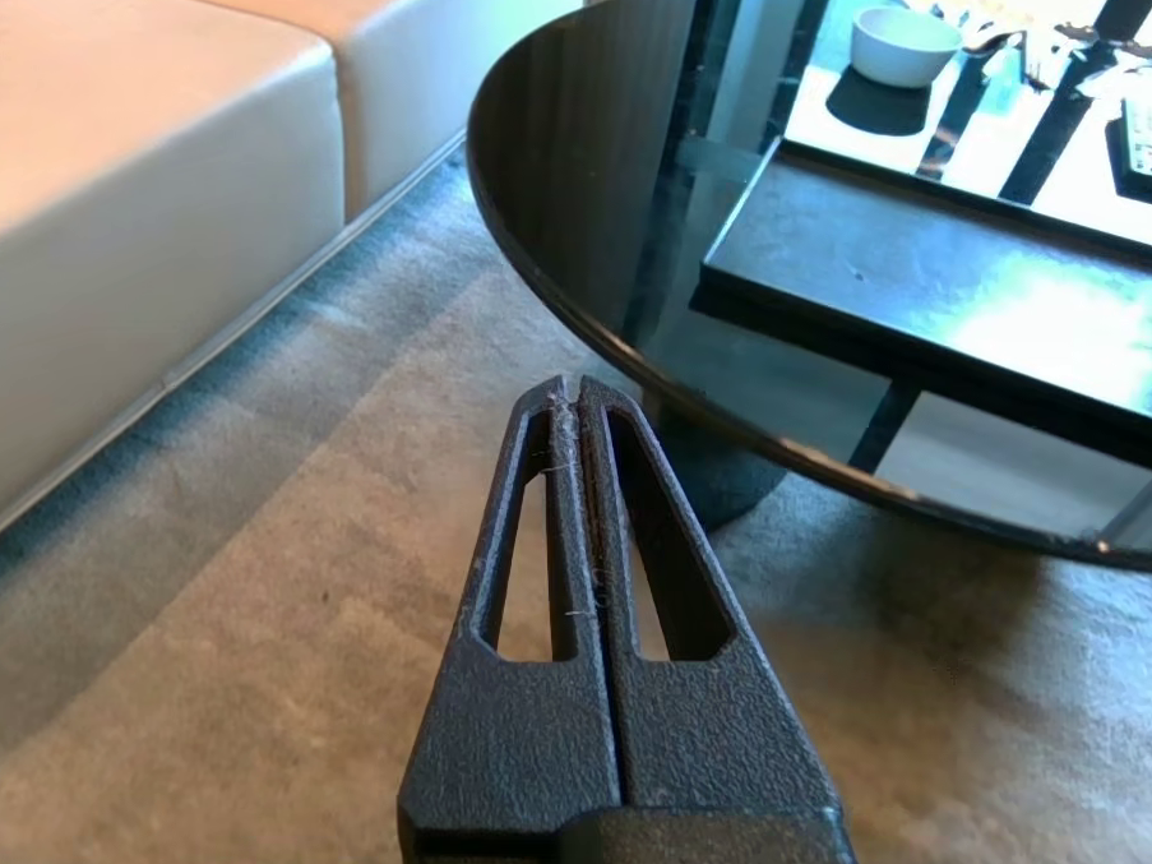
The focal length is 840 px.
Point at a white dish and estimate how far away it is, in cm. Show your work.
Position in the image: (906, 44)
Edge pixels: (853, 35), (948, 59)
Span in the image = √((948 − 853)² + (59 − 35)²) = 98 px
Actual span ≈ 10.4 cm
Distance = focal length × actual span ÷ span in the image = 840 × 10.4 ÷ 98 = 89.1 cm
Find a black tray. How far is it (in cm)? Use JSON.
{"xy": [1008, 308], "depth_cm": 63.5}
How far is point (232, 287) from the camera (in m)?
1.02
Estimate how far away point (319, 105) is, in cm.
103.3
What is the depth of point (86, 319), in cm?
81.4
